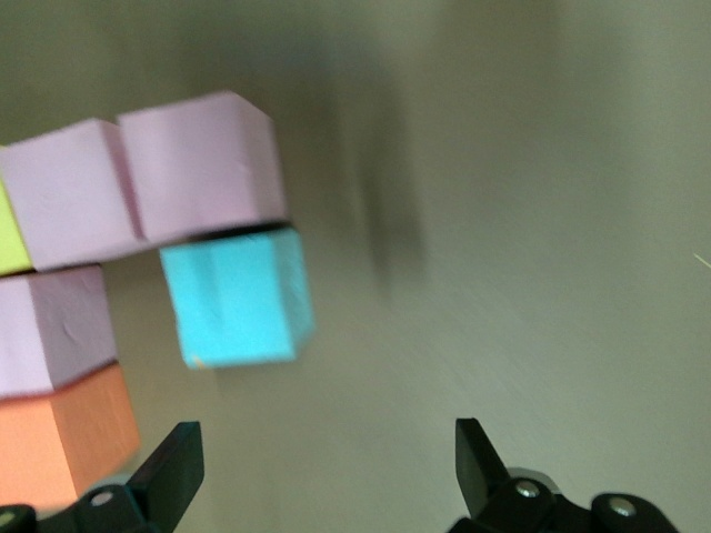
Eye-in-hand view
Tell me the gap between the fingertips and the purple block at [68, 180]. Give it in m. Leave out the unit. 0.176
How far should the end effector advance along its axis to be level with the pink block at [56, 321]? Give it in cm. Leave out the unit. 8.1
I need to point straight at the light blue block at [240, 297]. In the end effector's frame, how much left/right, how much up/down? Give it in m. left 0.047 / up 0.040
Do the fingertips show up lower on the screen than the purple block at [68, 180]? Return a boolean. True
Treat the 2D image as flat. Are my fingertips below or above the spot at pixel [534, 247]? Below
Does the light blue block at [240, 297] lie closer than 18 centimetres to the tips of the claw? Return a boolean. True
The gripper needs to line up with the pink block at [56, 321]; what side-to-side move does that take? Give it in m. left 0.159
